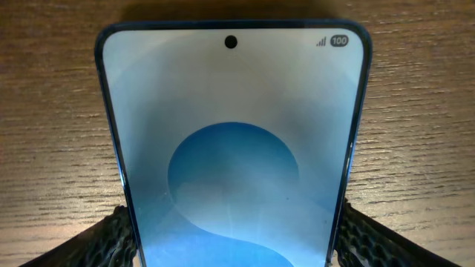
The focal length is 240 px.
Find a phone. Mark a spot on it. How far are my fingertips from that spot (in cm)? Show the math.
Where the fingertips would meet: at (235, 219), depth ~ 9.5 cm
Phone: at (233, 93), depth ~ 6.6 cm
Forward = object depth - fingertip depth = 6.6 - 9.5 = -2.9 cm
Right of the fingertips ~ 0.0 cm
Down from the fingertips ~ -4.5 cm
Straight-line distance = sqrt(forward**2 + right**2 + down**2) = sqrt((-2.9)**2 + 0.0**2 + (-4.5)**2) = 5.4 cm
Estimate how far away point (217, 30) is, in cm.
6.0
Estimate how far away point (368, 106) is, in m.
0.080
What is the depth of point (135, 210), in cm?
8.2
